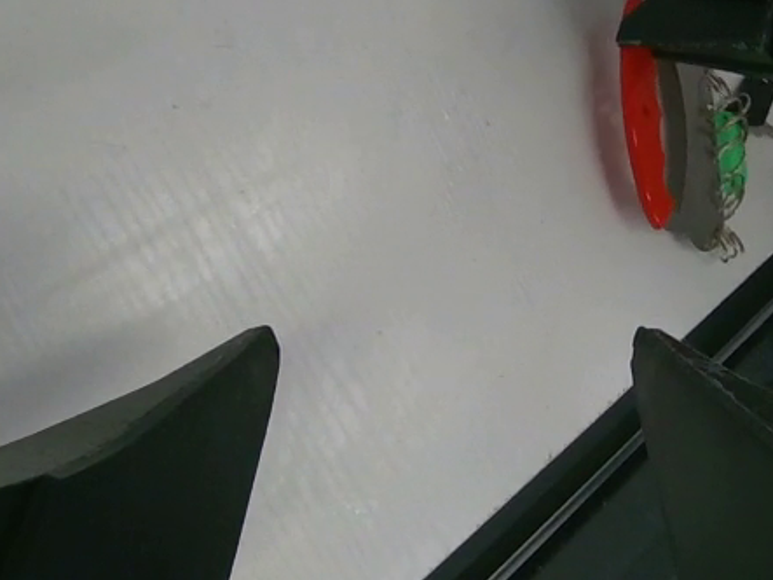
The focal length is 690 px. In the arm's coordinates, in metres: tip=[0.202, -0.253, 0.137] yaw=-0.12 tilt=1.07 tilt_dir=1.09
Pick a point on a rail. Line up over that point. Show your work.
Rail: at (595, 479)
Going straight down, the gripper lands at: (270, 329)
Error right in the picture ≈ 0.165 m
Error up in the picture ≈ -0.077 m
Picture right, in the arm's axes = (cos(yaw), sin(yaw)) = (cos(-0.12), sin(-0.12)) = (0.993, -0.120)
Picture up, in the arm's axes = (-sin(yaw), cos(yaw)) = (0.120, 0.993)
Move = error right × picture right + error up × picture up = 0.165 × (0.993, -0.120) + (-0.077) × (0.120, 0.993) = (0.155, -0.096) m
New position = tip + move = (0.202, -0.253) + (0.155, -0.096) = (0.357, -0.349) m
Distance to move = √(0.155² + (-0.096)²) = 0.182 m
Lined up to begin with (within 0.02 m)? 0.182 ≥ 0.02, so no
